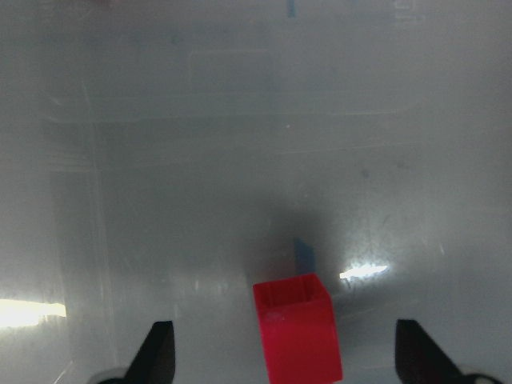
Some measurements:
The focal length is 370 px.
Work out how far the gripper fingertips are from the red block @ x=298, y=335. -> 0.3 inches
